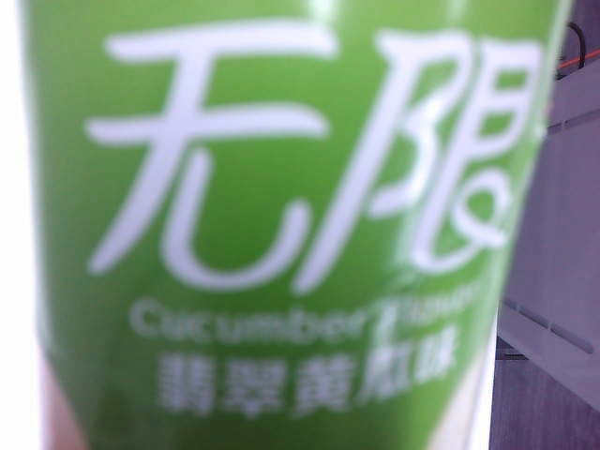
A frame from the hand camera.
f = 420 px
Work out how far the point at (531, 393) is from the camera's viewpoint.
The depth is 108.8 cm.
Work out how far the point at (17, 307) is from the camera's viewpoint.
The depth is 22.1 cm.
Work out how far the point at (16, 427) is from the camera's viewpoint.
The depth is 22.4 cm.
